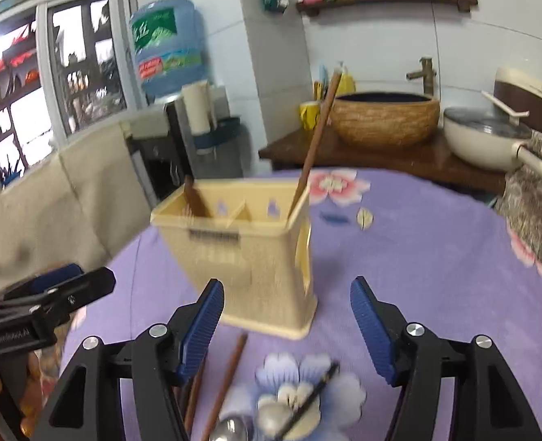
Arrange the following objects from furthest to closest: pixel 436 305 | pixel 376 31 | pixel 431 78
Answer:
pixel 376 31, pixel 431 78, pixel 436 305

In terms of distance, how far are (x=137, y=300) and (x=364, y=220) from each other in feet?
1.302

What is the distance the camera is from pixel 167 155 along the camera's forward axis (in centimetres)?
83.3

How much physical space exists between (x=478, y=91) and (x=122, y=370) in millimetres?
1160

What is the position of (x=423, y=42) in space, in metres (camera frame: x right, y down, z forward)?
(0.583, -0.699, 0.656)

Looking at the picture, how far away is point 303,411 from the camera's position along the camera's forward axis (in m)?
0.182

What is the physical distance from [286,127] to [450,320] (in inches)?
36.09

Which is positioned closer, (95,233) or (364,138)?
(364,138)

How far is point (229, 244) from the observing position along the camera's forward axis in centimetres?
19.7

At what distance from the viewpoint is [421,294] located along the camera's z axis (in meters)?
0.255

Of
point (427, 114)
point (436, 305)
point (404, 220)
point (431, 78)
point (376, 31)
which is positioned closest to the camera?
point (436, 305)

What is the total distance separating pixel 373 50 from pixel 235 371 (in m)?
1.135

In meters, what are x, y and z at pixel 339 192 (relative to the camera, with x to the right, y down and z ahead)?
(0.140, -0.057, 0.496)

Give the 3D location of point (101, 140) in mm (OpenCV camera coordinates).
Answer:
(-702, -320, 819)

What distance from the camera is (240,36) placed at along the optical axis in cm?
69.8

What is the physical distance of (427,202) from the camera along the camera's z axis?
0.399 meters

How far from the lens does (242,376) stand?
226 millimetres

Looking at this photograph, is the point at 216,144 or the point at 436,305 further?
the point at 216,144

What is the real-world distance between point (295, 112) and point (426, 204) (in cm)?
76.2

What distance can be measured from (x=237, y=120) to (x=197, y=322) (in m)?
0.863

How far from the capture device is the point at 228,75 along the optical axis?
82.8cm

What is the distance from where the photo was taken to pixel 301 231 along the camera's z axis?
20.0 cm

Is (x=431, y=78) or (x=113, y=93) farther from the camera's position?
(x=113, y=93)
